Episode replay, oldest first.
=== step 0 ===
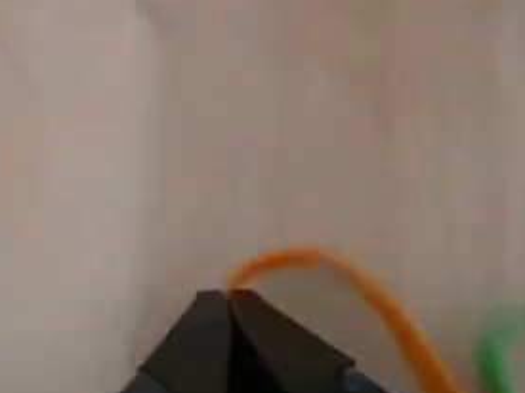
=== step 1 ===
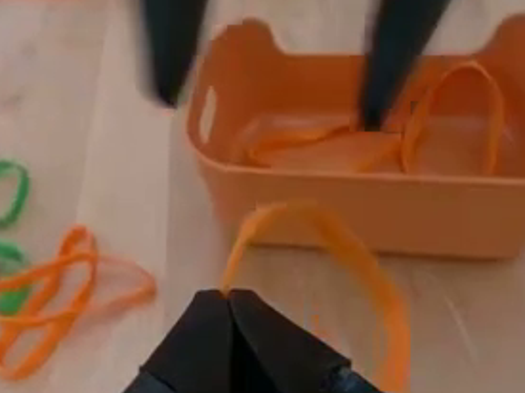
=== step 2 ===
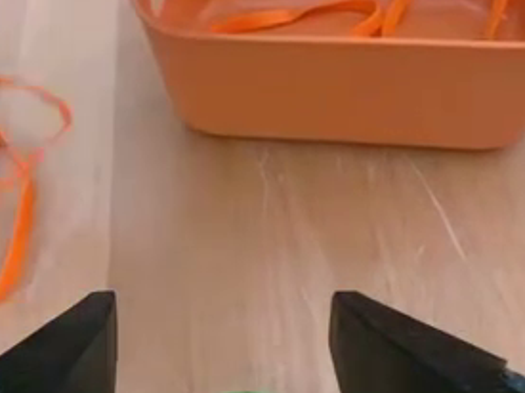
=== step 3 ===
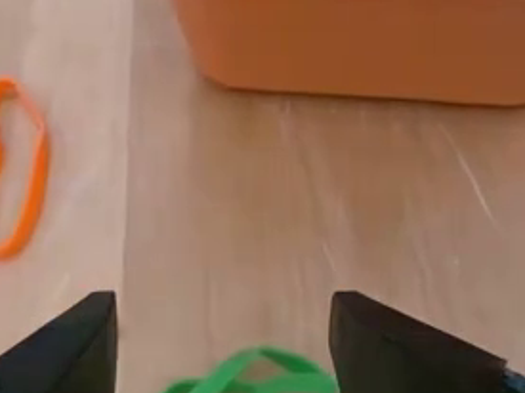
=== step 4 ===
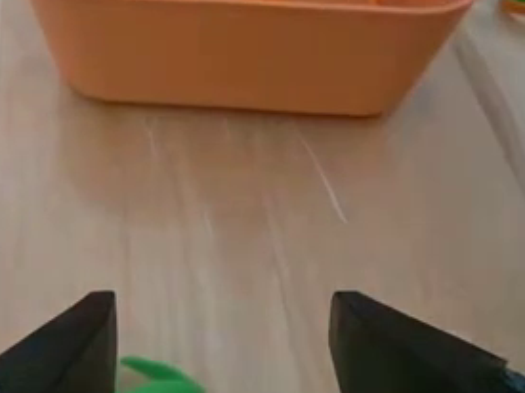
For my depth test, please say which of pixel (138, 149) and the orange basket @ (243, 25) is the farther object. Pixel (138, 149) is the more distant one.
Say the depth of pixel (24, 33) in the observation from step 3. Estimated at 26.1 cm.
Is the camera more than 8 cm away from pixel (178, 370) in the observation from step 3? yes
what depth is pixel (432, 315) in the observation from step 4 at About 20.3 cm from the camera.
